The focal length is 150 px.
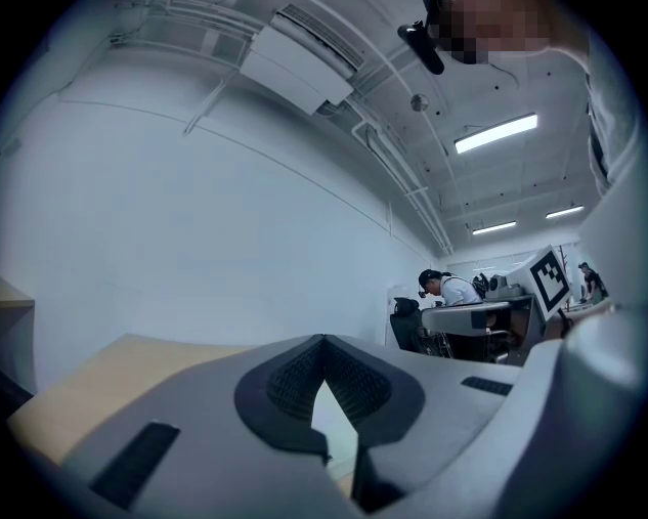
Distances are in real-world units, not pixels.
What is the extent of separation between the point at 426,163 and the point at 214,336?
4.22 metres

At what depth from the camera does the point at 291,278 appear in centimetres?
113.2

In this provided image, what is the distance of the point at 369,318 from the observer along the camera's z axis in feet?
5.47

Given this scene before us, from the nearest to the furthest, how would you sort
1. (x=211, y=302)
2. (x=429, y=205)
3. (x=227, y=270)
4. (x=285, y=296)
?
(x=211, y=302), (x=227, y=270), (x=285, y=296), (x=429, y=205)

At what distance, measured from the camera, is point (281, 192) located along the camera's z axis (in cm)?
118.1

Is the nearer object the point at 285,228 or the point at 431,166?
the point at 285,228

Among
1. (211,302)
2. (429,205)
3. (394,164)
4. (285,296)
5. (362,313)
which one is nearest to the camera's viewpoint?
(211,302)

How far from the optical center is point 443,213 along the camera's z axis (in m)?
3.99

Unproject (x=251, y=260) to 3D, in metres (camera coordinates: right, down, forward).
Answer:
(-0.479, 0.007, 0.961)

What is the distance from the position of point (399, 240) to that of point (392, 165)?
1.29 m

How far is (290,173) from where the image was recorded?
1265 mm

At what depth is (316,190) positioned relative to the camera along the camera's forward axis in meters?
1.44

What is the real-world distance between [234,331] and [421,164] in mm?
4074

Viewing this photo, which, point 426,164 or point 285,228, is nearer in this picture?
point 285,228

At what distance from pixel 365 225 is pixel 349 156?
109.5cm

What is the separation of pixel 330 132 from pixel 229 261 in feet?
6.98

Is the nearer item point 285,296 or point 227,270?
point 227,270

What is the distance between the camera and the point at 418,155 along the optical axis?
247.8cm

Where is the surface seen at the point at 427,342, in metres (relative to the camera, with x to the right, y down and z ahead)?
(0.991, 0.797, 1.216)

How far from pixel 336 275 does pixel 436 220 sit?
282.7cm

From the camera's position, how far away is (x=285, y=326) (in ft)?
3.39

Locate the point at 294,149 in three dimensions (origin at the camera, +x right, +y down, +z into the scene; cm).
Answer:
(-29.6, -109.9, 133.9)

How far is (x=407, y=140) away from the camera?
7.072 feet
